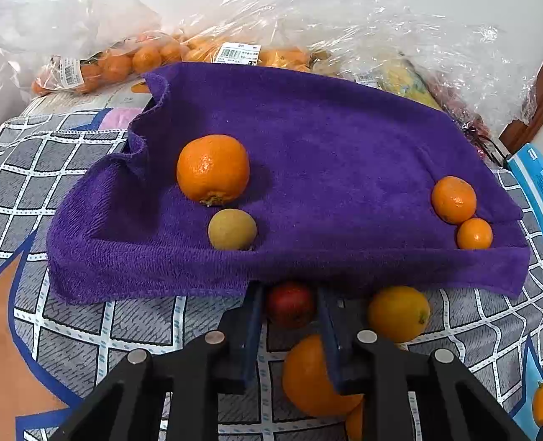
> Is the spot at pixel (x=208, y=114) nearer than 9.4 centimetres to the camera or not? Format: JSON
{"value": false}
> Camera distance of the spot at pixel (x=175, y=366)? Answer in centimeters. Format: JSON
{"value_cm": 6.9}
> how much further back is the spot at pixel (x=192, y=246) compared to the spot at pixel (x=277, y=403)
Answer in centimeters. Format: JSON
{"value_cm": 3.9}
